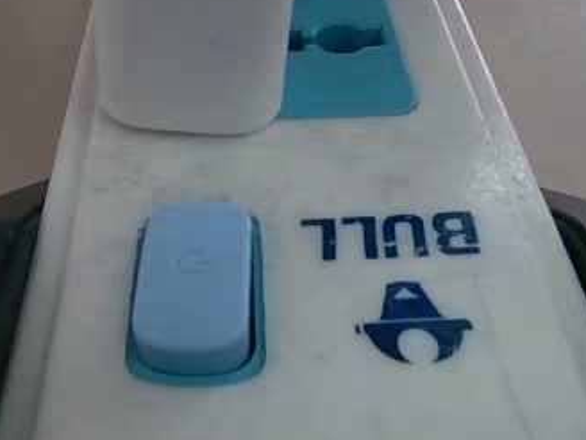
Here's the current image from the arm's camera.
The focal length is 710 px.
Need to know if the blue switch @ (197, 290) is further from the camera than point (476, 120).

nope

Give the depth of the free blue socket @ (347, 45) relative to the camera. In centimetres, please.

10.2

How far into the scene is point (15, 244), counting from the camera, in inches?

3.0

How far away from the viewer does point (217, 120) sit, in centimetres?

8.3

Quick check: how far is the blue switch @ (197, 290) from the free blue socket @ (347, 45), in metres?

0.050

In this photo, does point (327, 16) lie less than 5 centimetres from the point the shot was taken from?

nope

